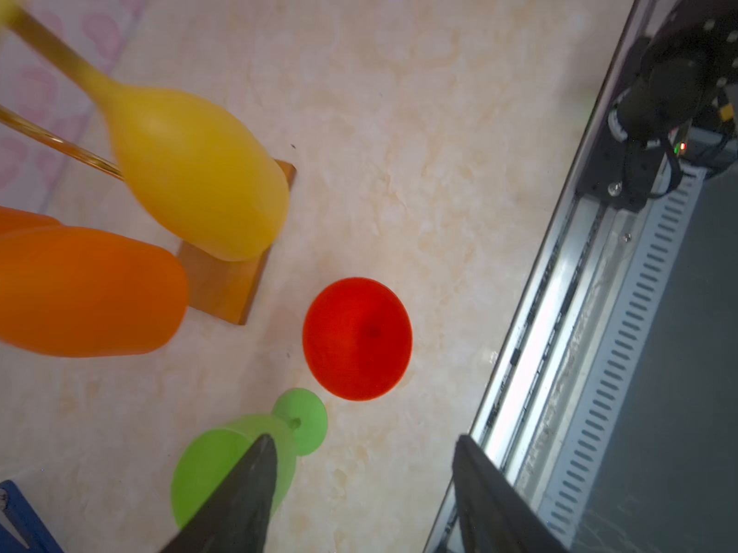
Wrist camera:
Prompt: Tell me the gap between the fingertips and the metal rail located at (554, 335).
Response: 35 cm.

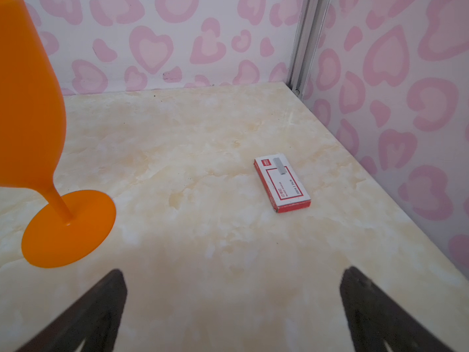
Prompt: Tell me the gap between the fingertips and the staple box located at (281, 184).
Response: 16 cm.

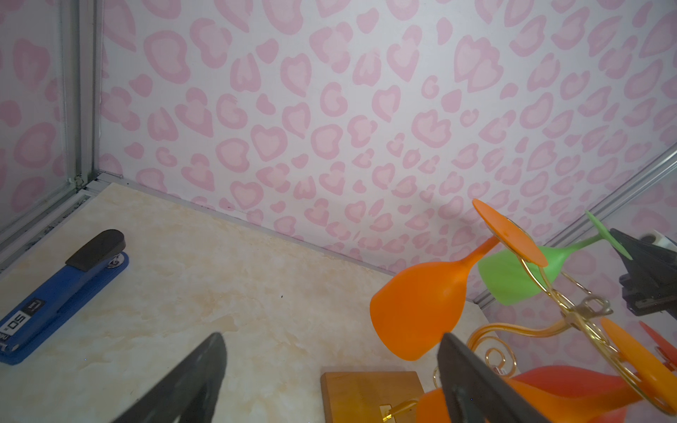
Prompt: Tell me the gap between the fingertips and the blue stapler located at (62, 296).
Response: 36 cm.

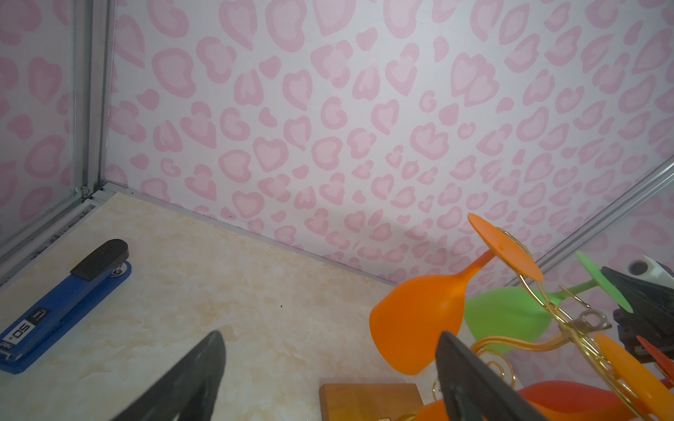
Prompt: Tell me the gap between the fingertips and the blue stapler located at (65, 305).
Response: 36 cm.

